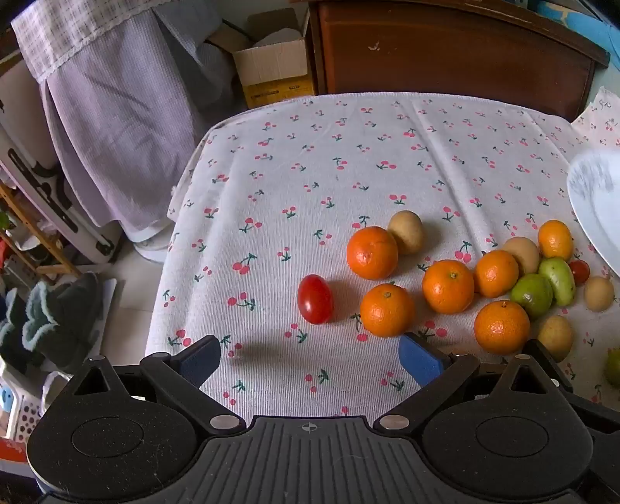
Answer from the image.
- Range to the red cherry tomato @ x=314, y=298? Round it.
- About 0.16 m.
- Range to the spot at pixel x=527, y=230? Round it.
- About 0.19 m.
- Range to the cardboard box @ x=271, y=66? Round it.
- About 0.41 m.
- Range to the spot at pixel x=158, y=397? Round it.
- About 0.07 m.
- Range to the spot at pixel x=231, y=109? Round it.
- About 0.48 m.
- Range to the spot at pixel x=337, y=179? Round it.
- About 0.24 m.
